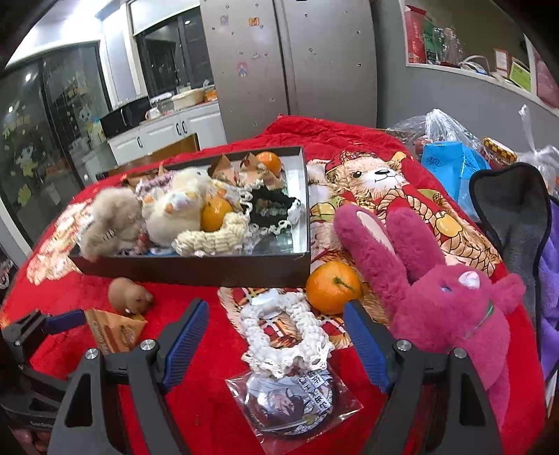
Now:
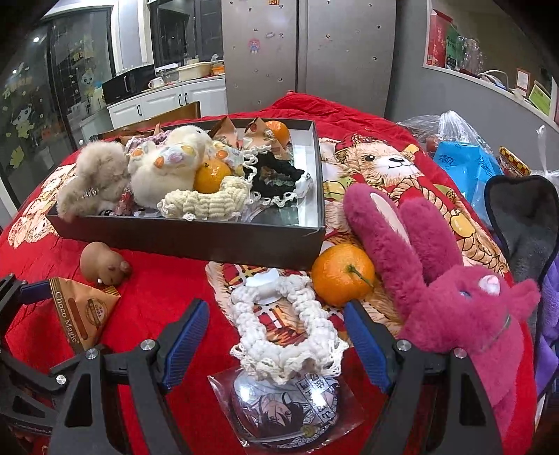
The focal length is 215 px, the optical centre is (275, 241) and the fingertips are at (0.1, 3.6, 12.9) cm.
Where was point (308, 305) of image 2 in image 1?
[303, 316]
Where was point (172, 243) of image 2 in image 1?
[188, 275]
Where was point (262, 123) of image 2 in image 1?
[254, 158]
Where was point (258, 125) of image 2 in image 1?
[250, 161]
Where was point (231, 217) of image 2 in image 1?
[234, 250]
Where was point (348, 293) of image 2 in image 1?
[337, 302]
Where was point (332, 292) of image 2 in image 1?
[323, 302]
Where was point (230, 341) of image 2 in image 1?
[242, 350]
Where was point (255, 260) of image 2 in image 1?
[258, 283]
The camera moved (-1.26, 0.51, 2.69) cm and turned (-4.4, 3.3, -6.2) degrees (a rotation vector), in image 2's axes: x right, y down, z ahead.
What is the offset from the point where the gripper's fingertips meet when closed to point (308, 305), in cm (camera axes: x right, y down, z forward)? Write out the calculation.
Match in image 1: (303, 316)
Lens distortion: small
Corrected for the turn = (303, 316) rotated by (4.4, -3.3, 6.2) degrees = (283, 299)
Disparity in x = 283 - 308 = -25 px
Pixels from centre = 283 - 275 = 8 px
Depth = (focal length * move right - pixels from centre * move ahead) / disparity = (215 * (-1.26) - 8 * 2.69) / (-25) = (-270.9 - 21.52) / (-25) = -292.42 / (-25) = 11.7 cm
Right of the camera: about 1.9 cm
Down from the camera: about 3.6 cm
From the fingertips = (right, down, depth) - fingertips = (1.9, 3.6, 11.7) - (0.1, 3.6, 12.9) = (1.8, 0.0, -1.2) cm
Would closing now pinch that exact spot? yes
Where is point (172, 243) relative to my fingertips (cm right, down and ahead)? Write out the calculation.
Match in image 1: (188, 275)
Lens distortion: small
Corrected for the turn = (188, 275) rotated by (4.4, -3.3, 6.2) degrees = (172, 249)
Disparity in y = 249 - 243 = 6 px, too small to triangulate
Estimated depth: about 13.8 cm
Right of the camera: about -7.1 cm
Down from the camera: about 0.1 cm
From the fingertips = (right, down, depth) - fingertips = (-7.1, 0.1, 13.8) - (0.1, 3.6, 12.9) = (-7.2, -3.5, 0.9) cm
Would closing now pinch that exact spot? no
